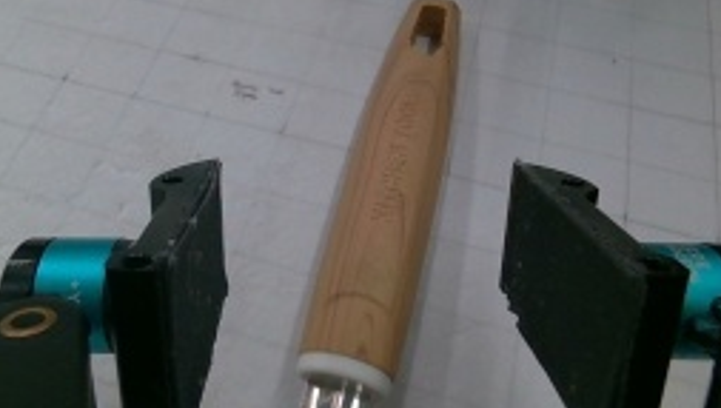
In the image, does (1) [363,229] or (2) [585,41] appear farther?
(2) [585,41]

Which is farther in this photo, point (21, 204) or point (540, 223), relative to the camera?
point (21, 204)

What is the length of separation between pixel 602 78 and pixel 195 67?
0.13m

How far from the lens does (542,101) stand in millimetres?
189

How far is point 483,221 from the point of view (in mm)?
168

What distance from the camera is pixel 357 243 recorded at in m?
0.14

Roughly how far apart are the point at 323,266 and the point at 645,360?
78mm

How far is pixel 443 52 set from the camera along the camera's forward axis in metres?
0.18

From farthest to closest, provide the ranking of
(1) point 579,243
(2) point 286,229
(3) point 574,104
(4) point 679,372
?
(3) point 574,104 → (2) point 286,229 → (4) point 679,372 → (1) point 579,243

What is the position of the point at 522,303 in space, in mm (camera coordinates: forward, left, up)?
(102, -26, -16)

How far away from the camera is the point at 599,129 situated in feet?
0.61

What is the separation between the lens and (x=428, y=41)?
0.603ft

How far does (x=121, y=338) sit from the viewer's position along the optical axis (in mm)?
72

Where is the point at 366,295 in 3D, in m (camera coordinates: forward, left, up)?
(0.134, -0.001, -0.019)

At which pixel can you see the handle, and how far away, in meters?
(388, 209), 0.146 meters

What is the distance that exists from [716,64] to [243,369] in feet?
0.56

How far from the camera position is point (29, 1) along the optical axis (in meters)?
0.20

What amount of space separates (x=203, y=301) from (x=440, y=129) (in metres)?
0.09
